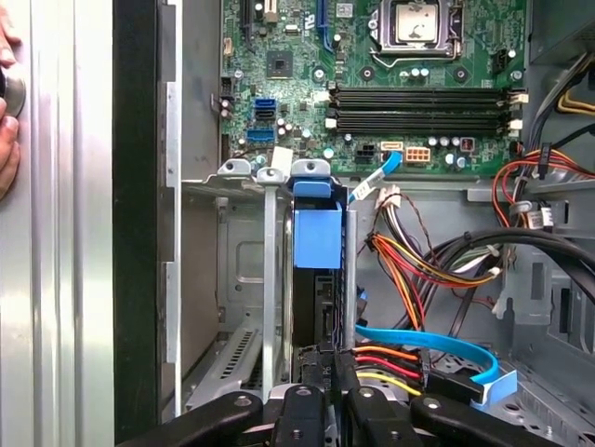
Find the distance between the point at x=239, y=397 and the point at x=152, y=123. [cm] About 11.1 cm.
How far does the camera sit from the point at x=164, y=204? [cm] About 15.7 cm.
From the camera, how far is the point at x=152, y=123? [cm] About 15.1 cm.
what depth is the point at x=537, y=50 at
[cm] About 29.5 cm.
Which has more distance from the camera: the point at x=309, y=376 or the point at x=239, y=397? The point at x=309, y=376.
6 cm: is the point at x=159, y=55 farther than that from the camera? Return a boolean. True
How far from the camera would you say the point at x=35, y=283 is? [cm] About 33.8 cm.
